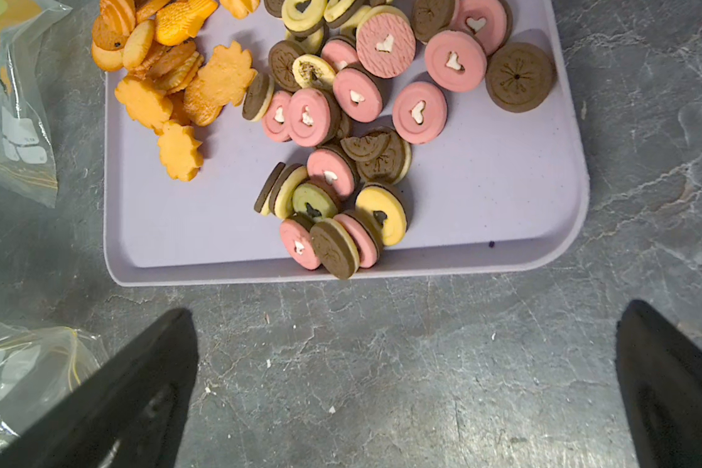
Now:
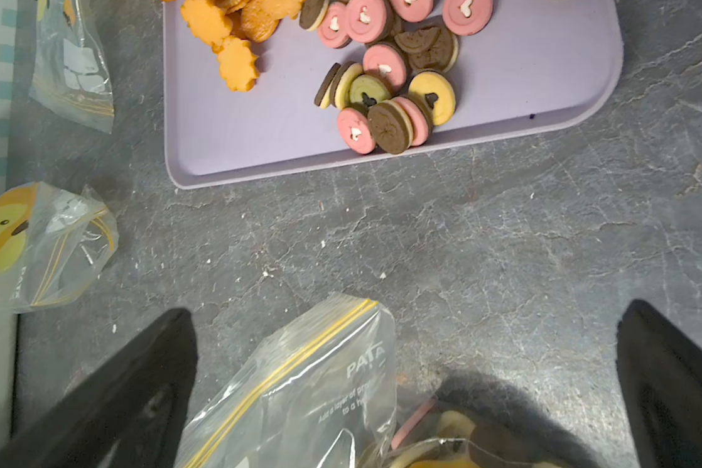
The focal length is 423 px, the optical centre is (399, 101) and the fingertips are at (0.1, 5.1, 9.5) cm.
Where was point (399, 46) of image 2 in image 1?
[345, 152]
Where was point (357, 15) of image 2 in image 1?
[299, 115]
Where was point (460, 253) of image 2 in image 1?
[415, 395]
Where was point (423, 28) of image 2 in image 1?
[371, 133]
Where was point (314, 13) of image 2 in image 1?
[257, 102]
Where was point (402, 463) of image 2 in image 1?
out of view
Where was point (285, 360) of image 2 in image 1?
out of view
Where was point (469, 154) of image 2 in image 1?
[424, 278]
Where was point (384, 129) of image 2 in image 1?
[327, 253]
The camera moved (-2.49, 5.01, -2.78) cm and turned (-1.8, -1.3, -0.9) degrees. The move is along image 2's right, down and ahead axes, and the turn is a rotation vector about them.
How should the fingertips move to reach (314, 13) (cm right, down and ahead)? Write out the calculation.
Match in image 1: (257, 102)
Lens distortion: small, but non-square pixels can throw off triangulation
Estimated depth ~ 30.3 cm
Right of the camera ~ -6.1 cm
Down from the camera ~ -5.8 cm
From the fingertips = (right, down, depth) - fingertips = (-6.1, -5.8, 30.3) - (0.1, 5.1, 9.5) = (-6.2, -10.9, 20.8) cm
If I closed now, would that point be between the fingertips? no
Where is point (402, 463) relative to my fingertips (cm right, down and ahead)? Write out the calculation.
Match in image 1: out of view, so can't triangulate
Estimated depth ~ 21.3 cm
Right of the camera ~ 0.1 cm
Down from the camera ~ 17.1 cm
From the fingertips = (right, down, depth) - fingertips = (0.1, 17.1, 21.3) - (0.1, 5.1, 9.5) = (0.0, 12.0, 11.8) cm
If I closed now, would that point be between the fingertips? no
